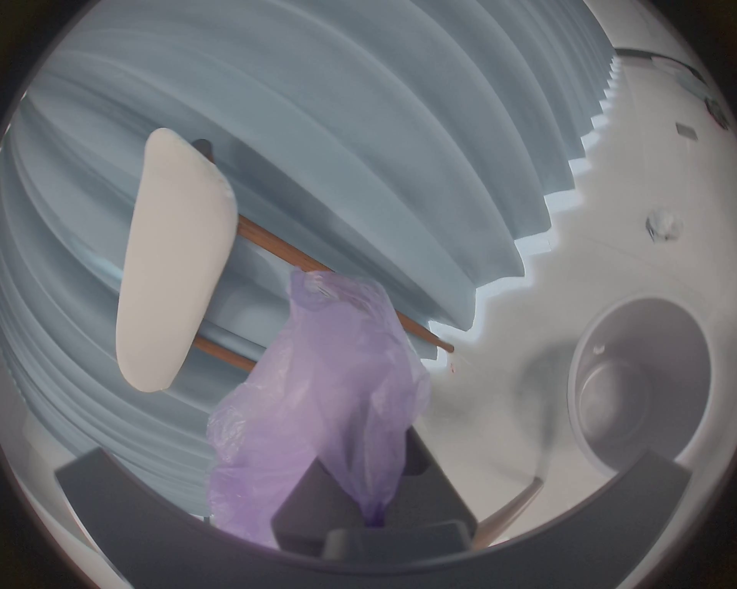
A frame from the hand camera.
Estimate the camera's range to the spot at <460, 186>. 33cm
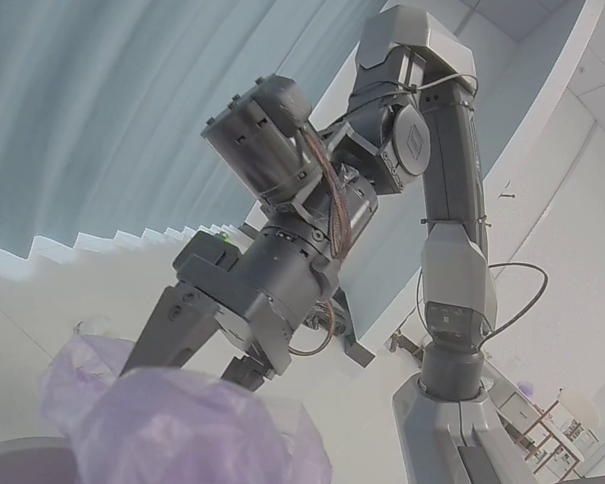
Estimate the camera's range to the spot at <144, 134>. 93cm
